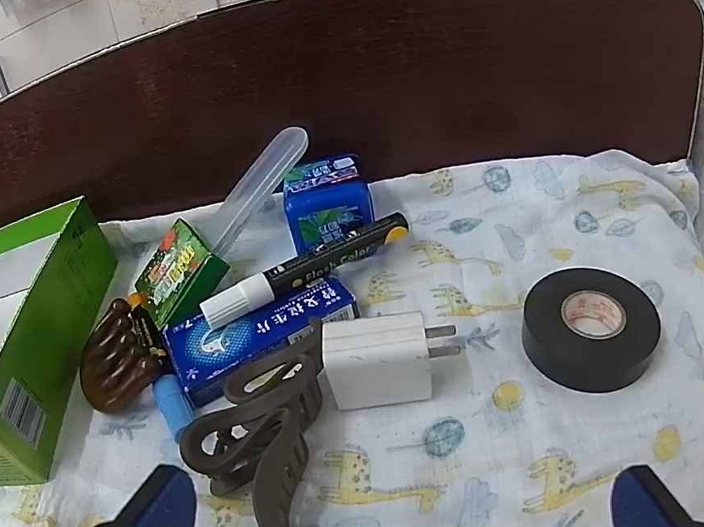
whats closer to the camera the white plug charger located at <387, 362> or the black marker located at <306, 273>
the white plug charger
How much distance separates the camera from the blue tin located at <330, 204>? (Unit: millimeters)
291 mm
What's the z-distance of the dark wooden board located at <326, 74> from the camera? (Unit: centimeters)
29.1 cm
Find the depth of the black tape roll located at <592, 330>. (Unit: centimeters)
24.8 cm
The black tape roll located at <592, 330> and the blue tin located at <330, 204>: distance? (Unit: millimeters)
166 mm
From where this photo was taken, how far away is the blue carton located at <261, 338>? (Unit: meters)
0.260 m
